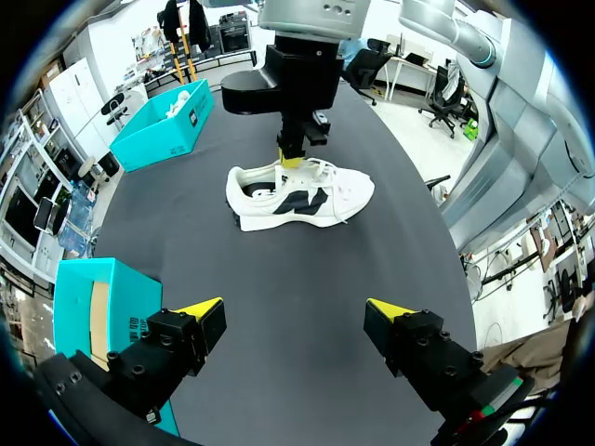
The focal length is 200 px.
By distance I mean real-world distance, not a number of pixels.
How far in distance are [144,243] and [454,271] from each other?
2.350ft

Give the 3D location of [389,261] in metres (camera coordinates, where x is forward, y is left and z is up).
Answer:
(0.345, -0.179, -0.065)

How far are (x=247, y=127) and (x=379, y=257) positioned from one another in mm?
540

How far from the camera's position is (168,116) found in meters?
0.484

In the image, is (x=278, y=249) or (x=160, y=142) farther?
(x=160, y=142)

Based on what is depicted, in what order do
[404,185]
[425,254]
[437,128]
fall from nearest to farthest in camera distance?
[425,254] < [404,185] < [437,128]

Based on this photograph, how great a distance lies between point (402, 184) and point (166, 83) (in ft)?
12.201

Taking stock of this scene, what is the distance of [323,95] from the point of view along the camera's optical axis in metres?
0.163

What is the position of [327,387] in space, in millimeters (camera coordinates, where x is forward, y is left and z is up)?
(239, -52, -261)

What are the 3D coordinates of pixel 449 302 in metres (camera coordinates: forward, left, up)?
(0.294, -0.320, -0.156)

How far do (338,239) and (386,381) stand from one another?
0.289 metres

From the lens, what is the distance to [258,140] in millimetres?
523

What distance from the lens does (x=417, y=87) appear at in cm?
262.2

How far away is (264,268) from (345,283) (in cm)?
14.6

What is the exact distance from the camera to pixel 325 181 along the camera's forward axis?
1.106ft

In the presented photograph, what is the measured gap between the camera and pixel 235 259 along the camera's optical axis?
0.351 metres

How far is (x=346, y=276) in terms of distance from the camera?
1.097 ft

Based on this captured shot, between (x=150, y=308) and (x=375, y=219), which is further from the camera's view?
(x=375, y=219)

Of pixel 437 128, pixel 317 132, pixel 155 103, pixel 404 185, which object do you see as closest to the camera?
pixel 317 132

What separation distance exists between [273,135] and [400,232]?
435 millimetres

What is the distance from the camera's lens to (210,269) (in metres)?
0.340

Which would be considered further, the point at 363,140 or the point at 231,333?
the point at 363,140

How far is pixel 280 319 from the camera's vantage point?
30.0cm
